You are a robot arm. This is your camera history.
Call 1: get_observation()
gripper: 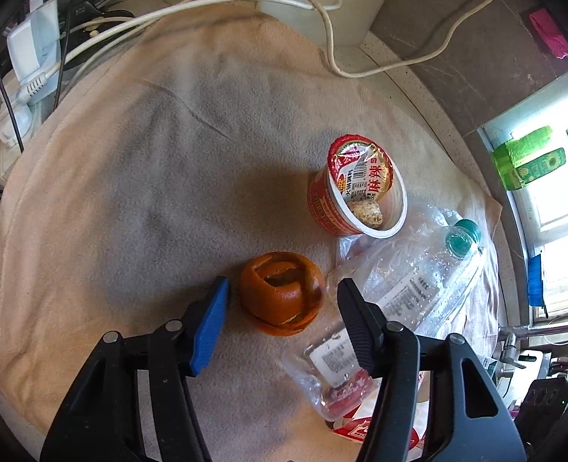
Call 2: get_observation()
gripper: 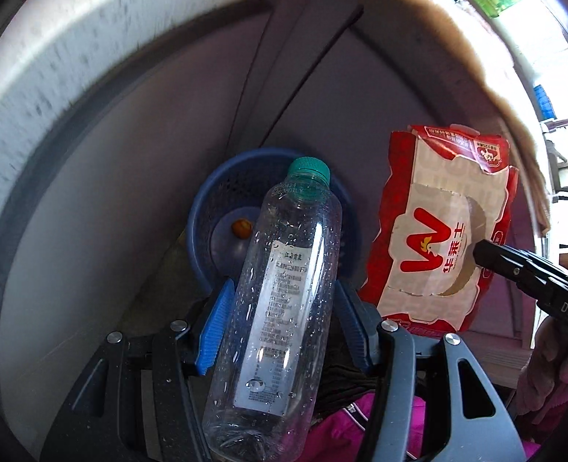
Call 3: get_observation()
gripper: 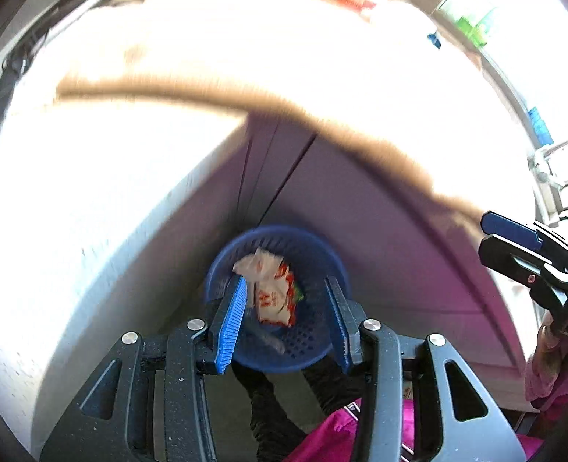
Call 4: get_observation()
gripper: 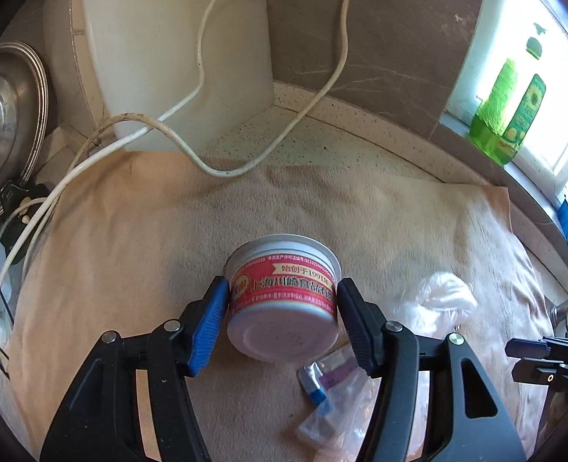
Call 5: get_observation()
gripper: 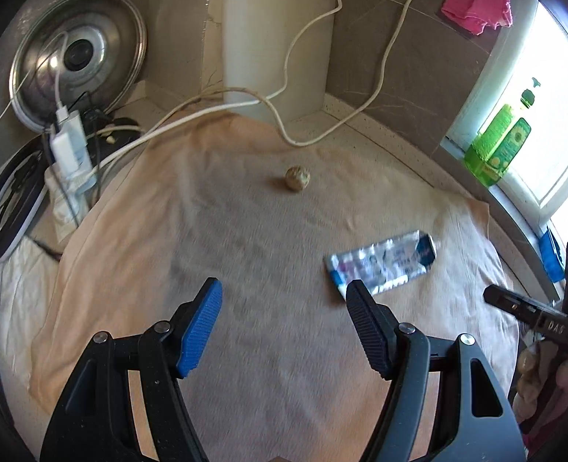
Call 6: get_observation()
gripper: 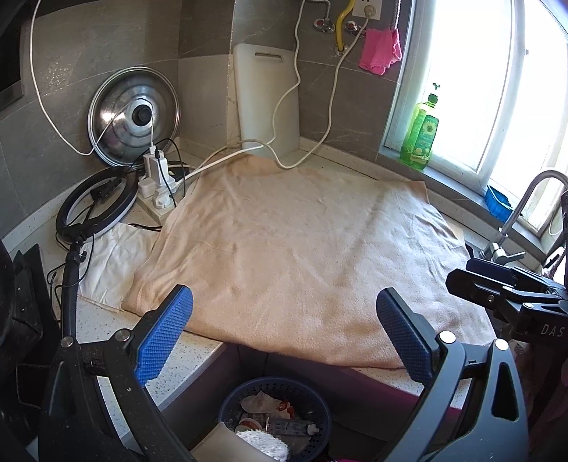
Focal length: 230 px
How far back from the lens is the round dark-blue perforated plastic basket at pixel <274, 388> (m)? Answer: Approx. 0.488 m.
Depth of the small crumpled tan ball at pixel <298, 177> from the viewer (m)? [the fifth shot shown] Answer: Approx. 0.272 m.
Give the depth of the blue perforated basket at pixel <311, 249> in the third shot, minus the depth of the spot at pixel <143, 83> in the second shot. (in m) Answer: 0.358 m.
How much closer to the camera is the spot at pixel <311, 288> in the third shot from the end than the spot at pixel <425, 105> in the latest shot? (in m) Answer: 0.396 m.
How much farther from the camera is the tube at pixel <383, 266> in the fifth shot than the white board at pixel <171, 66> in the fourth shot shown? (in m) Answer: 0.081 m.
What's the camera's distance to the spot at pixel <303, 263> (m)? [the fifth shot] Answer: Approx. 0.232 m.
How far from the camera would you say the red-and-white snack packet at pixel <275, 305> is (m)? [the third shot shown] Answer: Approx. 0.522 m.
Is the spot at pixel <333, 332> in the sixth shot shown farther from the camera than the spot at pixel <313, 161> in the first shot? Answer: Yes.
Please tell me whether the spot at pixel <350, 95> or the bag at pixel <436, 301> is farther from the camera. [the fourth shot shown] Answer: The spot at pixel <350, 95>.
